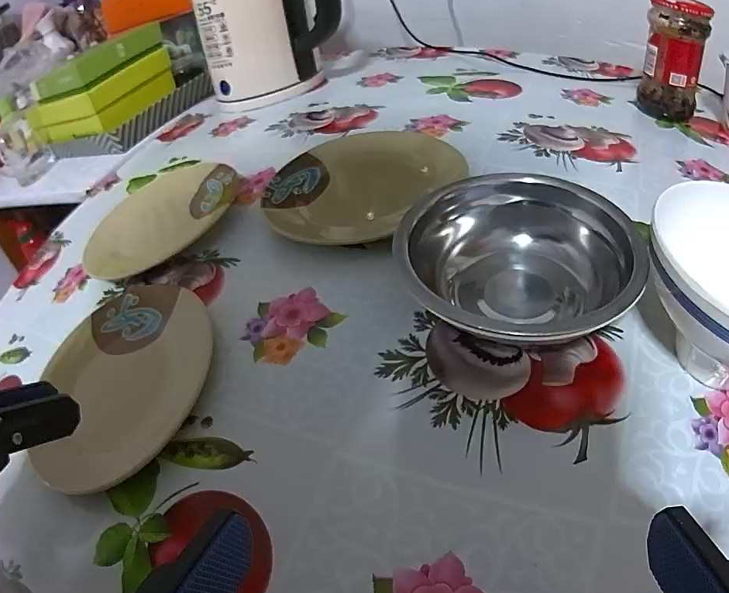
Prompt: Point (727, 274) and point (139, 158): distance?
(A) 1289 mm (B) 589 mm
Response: (B)

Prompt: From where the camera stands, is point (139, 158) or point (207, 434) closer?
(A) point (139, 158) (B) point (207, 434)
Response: (B)

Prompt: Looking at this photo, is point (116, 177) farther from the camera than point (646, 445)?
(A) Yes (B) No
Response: (A)

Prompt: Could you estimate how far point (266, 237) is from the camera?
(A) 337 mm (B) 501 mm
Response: (A)

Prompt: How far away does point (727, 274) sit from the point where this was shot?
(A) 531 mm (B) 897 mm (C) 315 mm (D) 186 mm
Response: (D)

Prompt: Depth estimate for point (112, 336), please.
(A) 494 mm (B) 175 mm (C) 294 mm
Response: (C)

